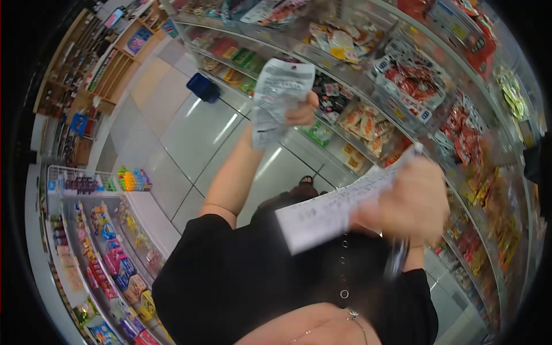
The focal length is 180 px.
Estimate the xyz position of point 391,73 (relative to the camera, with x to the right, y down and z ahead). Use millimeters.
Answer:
(287, -268, 338)

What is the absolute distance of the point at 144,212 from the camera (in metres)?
1.235

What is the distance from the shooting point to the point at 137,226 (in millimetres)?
1015

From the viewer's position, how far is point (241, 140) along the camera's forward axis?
1.121 feet

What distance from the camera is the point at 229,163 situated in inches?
13.49

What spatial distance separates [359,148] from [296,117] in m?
0.511

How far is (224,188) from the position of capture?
0.344 metres

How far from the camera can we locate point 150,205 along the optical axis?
1.337 meters

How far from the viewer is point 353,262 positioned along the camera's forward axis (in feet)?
0.656

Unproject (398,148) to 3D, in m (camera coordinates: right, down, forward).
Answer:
(0.504, -0.121, 0.632)

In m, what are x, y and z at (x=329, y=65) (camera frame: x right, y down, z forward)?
(0.135, -0.316, 0.416)

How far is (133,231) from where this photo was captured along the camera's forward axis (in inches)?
42.61

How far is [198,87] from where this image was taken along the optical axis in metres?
1.331

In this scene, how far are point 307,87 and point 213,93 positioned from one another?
4.913 ft

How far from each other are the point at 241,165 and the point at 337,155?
0.717 metres
